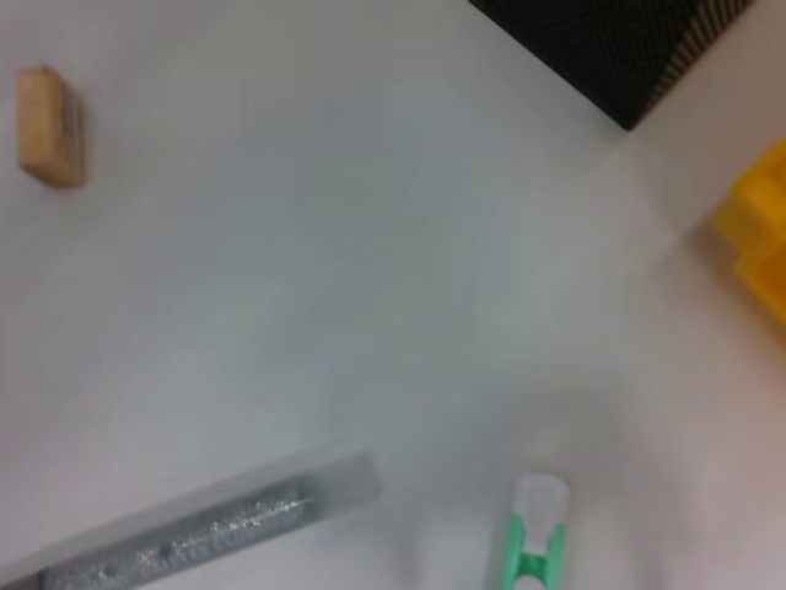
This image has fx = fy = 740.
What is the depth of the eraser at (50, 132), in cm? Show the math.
Real span ~ 3.6 cm
Edge pixels: (50, 68), (51, 186)
Apparent span = sqrt((51 - 50)**2 + (186 - 68)**2) = 118 px
Distance from the camera = focal length * real span / apparent span = 740 * 3.6 / 118 = 22.6 cm
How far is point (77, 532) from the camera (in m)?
0.224
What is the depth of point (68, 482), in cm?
22.7
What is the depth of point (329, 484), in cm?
22.0
